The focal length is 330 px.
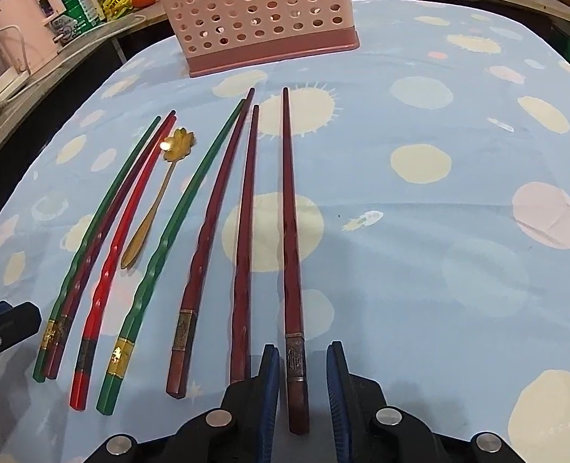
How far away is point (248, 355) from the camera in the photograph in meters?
0.130

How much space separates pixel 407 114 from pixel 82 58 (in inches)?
22.13

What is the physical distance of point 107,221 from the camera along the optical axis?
20.8 centimetres

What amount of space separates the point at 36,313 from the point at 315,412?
0.161 metres

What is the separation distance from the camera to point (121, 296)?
165mm

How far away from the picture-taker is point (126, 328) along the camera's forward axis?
147 mm

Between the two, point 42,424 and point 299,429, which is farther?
point 42,424

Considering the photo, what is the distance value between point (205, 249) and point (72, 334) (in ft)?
0.323

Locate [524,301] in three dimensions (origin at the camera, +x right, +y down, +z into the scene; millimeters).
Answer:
(105, 27, 114)

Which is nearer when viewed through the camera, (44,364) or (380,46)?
(44,364)

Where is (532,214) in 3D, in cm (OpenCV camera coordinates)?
(12.9, -1.3, 13.7)

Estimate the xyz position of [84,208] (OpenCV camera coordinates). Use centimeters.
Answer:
(-16.1, -2.3, 22.8)

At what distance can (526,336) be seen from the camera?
10.5cm

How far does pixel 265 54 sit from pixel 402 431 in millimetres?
334

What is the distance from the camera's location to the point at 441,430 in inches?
3.70

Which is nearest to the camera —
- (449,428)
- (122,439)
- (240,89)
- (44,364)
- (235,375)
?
(122,439)

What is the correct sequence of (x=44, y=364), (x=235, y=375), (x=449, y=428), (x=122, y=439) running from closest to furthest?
(x=122, y=439) < (x=449, y=428) < (x=235, y=375) < (x=44, y=364)

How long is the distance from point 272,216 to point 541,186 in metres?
0.157

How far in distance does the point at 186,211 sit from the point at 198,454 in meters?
0.151

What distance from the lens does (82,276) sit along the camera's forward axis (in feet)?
0.598

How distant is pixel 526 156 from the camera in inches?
6.38

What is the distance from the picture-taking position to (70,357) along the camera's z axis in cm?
14.8

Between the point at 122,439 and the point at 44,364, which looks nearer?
the point at 122,439
